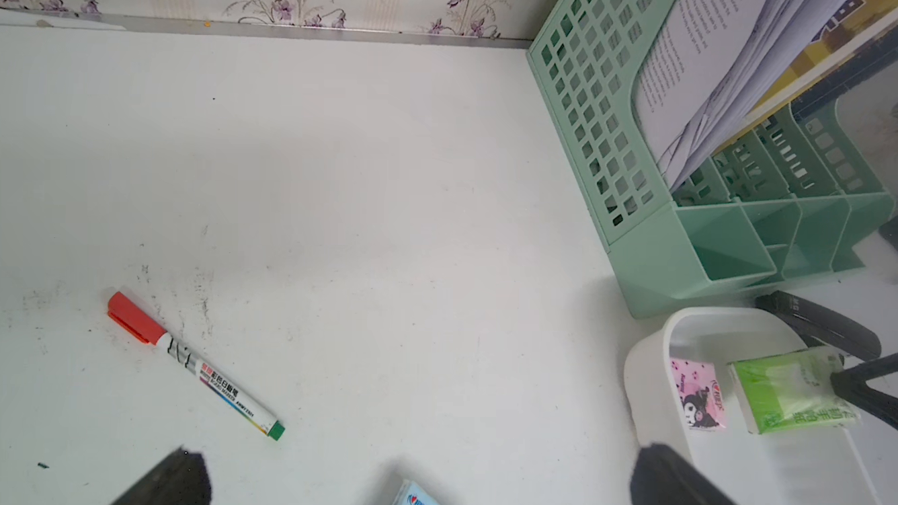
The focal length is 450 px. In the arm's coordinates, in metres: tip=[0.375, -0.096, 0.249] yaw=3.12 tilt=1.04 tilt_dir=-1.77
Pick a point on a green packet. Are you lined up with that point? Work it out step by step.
Green packet: pixel (788, 390)
Spot straight below the gripper: (313, 495)
Error right in the picture: about 0.353 m
Error up in the picture: about 0.067 m
Picture right, in the arm's axes = (cos(yaw), sin(yaw)) = (cos(3.12), sin(3.12)) = (-1.000, 0.022)
Picture up, in the arm's axes = (-sin(yaw), cos(yaw)) = (-0.022, -1.000)
Move = error right * picture right + error up * picture up = 0.353 * (-1.000, 0.022) + 0.067 * (-0.022, -1.000) = (-0.354, -0.059) m
New position = tip + move = (0.375, -0.096) + (-0.354, -0.059) = (0.021, -0.155) m
Length of the move = sqrt((-0.354)^2 + (-0.059)^2) = 0.359 m
Lined up (within 0.02 m)? 0.359 >= 0.02, so no
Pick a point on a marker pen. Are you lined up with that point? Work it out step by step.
Marker pen: pixel (133, 320)
Spot straight below the gripper: (313, 495)
Error right in the picture: about -0.130 m
Error up in the picture: about 0.093 m
Picture right, in the arm's axes = (cos(yaw), sin(yaw)) = (cos(3.12), sin(3.12)) = (-1.000, 0.022)
Picture up, in the arm's axes = (-sin(yaw), cos(yaw)) = (-0.022, -1.000)
Move = error right * picture right + error up * picture up = -0.130 * (-1.000, 0.022) + 0.093 * (-0.022, -1.000) = (0.128, -0.096) m
New position = tip + move = (0.375, -0.096) + (0.128, -0.096) = (0.503, -0.192) m
Length of the move = sqrt(0.128^2 + (-0.096)^2) = 0.160 m
Lined up (within 0.02 m)? 0.160 >= 0.02, so no
